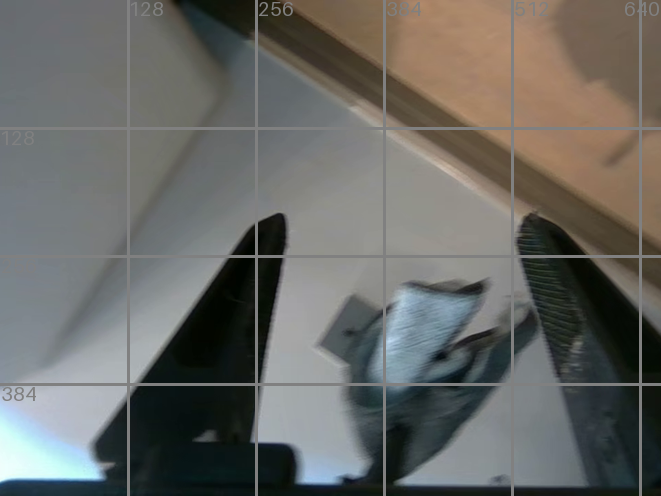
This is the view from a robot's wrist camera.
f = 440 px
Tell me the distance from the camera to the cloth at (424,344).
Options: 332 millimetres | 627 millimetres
332 millimetres
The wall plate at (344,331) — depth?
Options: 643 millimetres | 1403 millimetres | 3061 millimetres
643 millimetres
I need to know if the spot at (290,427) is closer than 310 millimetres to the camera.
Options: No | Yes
No
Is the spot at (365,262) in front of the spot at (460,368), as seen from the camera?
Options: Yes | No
No
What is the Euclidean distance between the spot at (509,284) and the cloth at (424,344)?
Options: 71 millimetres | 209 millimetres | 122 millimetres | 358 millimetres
358 millimetres
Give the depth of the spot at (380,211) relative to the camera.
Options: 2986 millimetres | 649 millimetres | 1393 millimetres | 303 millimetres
649 millimetres
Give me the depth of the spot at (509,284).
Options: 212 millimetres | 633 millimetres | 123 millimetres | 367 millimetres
633 millimetres
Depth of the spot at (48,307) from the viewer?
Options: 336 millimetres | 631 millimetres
631 millimetres
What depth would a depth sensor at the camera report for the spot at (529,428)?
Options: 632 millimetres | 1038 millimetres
632 millimetres
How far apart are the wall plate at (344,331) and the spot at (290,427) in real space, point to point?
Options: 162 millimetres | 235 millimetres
162 millimetres
